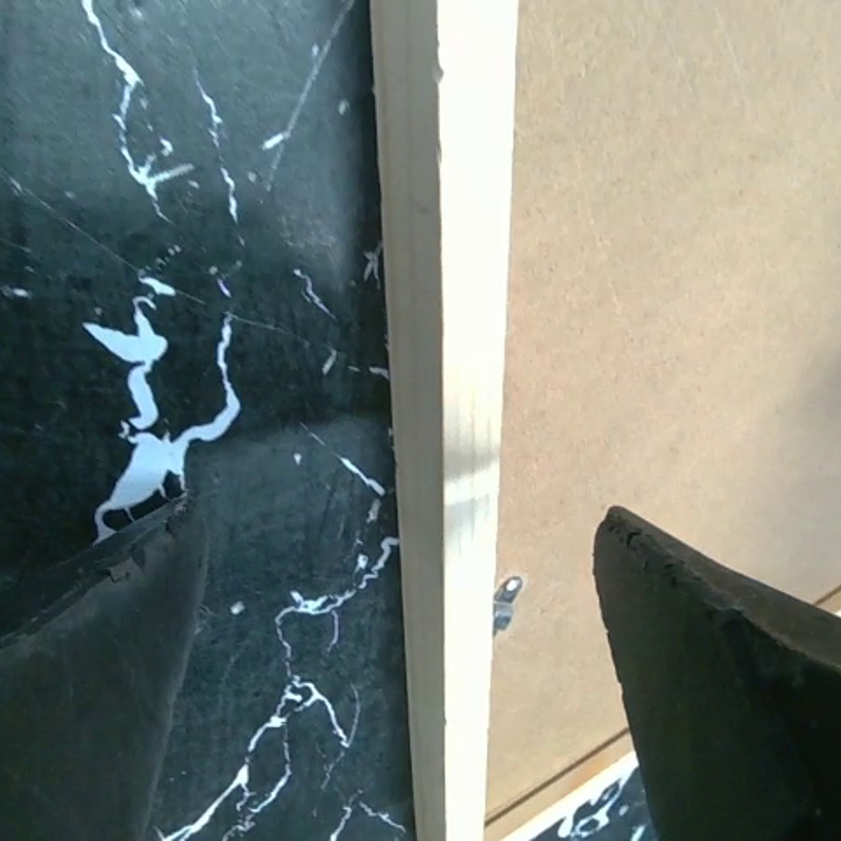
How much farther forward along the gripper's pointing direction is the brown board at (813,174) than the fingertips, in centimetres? 8.7 cm
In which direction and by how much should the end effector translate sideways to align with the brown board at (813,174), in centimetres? right: 10.3 cm
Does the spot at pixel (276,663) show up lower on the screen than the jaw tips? yes
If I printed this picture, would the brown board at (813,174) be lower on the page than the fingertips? no
